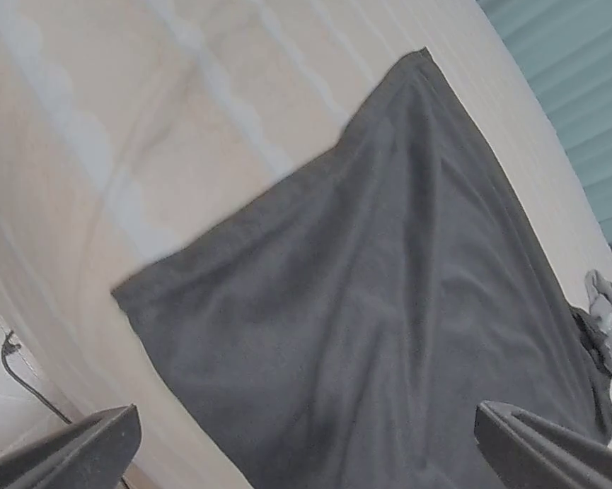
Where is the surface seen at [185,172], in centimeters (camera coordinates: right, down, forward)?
(-5.2, -3.0, 15.0)

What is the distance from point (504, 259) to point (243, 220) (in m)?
0.28

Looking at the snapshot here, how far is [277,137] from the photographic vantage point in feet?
0.63

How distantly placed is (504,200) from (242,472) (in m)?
0.37

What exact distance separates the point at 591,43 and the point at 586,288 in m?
1.23

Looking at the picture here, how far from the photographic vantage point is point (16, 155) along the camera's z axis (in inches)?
4.95

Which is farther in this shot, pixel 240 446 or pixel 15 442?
pixel 15 442

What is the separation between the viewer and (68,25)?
0.433 feet

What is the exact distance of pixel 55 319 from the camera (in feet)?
0.51

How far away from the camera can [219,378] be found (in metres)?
0.13

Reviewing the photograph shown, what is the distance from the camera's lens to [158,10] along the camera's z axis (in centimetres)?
16.4

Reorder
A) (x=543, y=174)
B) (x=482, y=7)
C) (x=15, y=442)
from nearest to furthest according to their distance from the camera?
1. (x=15, y=442)
2. (x=543, y=174)
3. (x=482, y=7)

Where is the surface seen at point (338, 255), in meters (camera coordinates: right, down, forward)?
(0.016, 0.005, 0.183)

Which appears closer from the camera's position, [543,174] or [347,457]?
[347,457]

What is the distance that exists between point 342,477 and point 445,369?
101 mm

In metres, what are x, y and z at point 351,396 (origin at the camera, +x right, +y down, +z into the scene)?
(0.021, 0.071, 0.163)

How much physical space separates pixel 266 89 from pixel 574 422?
0.48 m

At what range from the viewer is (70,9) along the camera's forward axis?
134 millimetres

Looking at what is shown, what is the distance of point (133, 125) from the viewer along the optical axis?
141 millimetres

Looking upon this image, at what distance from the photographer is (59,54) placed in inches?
5.03

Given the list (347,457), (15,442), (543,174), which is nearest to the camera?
(347,457)

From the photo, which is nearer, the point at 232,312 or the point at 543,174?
the point at 232,312

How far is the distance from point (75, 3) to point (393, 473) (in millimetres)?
277
